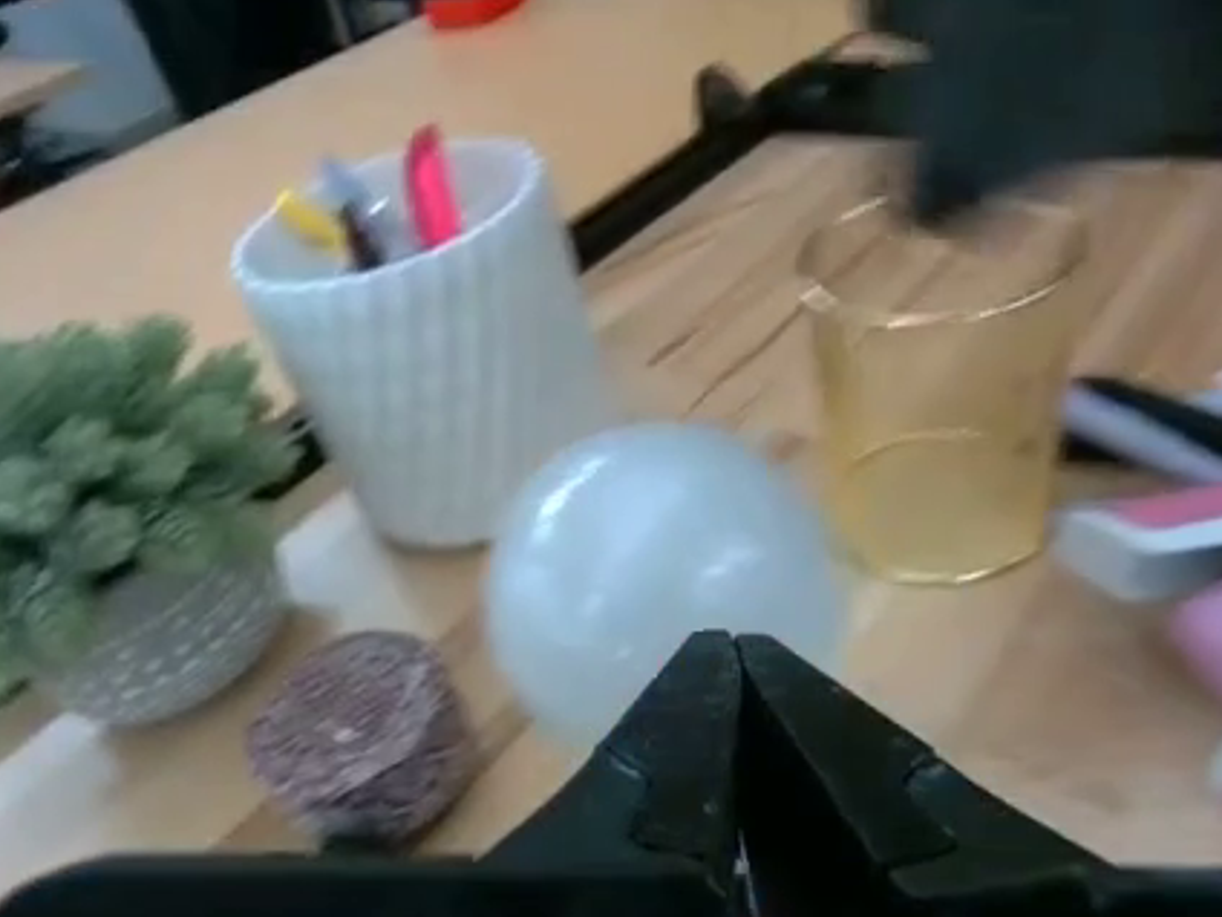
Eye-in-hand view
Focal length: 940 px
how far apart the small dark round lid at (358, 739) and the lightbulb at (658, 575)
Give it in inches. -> Somewhere around 5.9 in.
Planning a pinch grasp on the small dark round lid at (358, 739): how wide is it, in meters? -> It's about 0.058 m across.
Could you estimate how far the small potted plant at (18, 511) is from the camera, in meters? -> The depth is 0.246 m.
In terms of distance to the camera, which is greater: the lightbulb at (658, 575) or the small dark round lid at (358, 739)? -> Farther: the small dark round lid
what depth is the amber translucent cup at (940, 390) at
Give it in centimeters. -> The camera is 27.0 cm from the amber translucent cup at (940, 390).
